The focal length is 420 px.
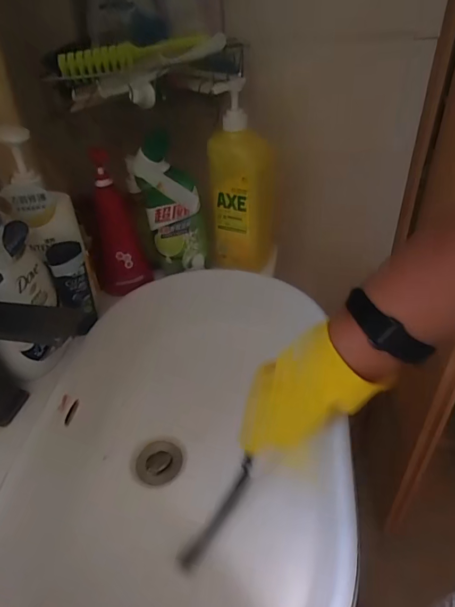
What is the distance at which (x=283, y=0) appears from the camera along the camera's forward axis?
1.814 ft

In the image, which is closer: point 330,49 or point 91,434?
point 91,434

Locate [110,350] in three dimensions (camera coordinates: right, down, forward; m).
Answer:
(-0.166, 0.067, 0.589)

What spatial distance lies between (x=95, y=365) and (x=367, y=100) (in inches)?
34.51

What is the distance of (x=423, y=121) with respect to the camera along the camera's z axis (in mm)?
1002

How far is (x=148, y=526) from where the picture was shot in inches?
19.74

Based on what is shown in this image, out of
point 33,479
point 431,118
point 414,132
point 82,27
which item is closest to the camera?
point 33,479

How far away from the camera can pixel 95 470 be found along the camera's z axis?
1.763 feet

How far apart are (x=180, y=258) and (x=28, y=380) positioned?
0.275 metres

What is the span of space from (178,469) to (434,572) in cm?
90.2

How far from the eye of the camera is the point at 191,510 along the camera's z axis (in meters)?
0.498

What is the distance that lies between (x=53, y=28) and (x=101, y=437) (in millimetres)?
580

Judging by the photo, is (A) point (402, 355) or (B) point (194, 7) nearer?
(A) point (402, 355)

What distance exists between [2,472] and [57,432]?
0.072 metres

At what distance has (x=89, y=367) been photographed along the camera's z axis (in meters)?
0.572

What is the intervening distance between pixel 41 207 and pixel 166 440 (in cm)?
33.7

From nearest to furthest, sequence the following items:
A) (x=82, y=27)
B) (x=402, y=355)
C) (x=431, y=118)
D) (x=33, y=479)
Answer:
(x=402, y=355), (x=33, y=479), (x=82, y=27), (x=431, y=118)

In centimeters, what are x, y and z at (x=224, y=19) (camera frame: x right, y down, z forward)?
(-0.6, -45.7, 67.1)

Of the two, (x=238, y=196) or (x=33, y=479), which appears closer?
(x=33, y=479)

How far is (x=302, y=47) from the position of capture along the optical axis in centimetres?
68.8

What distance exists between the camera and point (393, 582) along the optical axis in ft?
3.418

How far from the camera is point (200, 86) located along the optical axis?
55.4 centimetres

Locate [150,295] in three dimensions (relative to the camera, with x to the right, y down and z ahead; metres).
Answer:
(-0.115, -0.011, 0.621)
